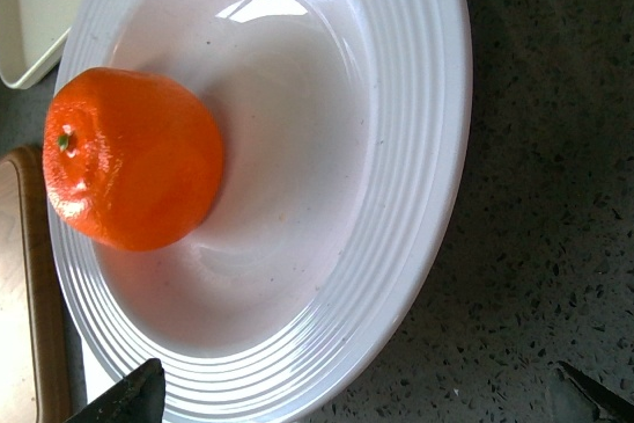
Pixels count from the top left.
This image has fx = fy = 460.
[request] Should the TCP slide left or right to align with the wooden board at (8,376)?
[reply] left
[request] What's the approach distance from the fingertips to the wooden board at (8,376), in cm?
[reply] 17.2
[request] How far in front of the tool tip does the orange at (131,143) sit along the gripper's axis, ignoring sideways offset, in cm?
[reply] 8.9
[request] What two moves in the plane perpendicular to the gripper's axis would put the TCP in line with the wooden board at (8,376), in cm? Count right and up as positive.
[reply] (-23.4, -16.2)
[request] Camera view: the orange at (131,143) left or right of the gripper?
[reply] left
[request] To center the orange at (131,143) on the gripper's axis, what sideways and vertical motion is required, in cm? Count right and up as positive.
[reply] (-7.5, 2.7)
